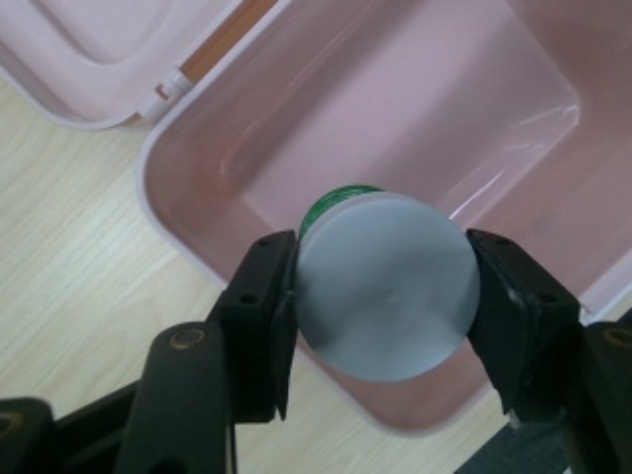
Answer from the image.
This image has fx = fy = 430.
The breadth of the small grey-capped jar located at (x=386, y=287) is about 3.9 cm.
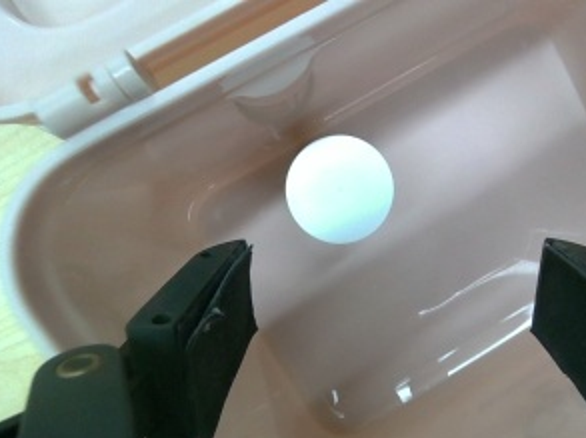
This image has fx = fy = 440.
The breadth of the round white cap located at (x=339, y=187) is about 4.0 cm.
